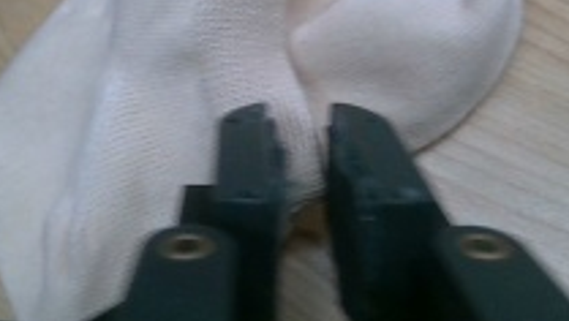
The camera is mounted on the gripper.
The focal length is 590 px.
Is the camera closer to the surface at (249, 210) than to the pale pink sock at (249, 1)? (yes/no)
yes
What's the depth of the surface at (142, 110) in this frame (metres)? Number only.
0.096
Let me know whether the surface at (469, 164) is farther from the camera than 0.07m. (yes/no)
yes
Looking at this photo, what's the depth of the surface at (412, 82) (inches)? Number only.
3.8
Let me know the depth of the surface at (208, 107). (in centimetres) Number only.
9.7
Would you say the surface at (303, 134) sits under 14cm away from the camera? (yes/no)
yes
